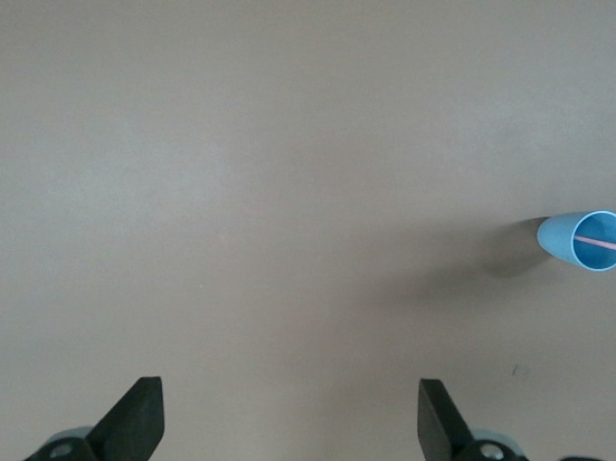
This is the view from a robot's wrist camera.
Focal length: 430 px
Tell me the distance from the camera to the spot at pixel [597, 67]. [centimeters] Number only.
63

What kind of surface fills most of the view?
Most of the view is filled by a plain, smooth, greyish-beige surface.

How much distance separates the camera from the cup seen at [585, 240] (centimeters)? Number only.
59

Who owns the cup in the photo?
The photo does not show who owns the cup, so I cannot tell.

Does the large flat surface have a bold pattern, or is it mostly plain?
The surface is mostly plain, with only a few faint small marks.

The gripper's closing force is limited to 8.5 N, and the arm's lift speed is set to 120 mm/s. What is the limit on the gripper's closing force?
The gripper's closing force is limited to 8.5 N.

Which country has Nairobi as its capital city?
Kenya

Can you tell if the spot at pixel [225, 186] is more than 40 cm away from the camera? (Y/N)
Y.

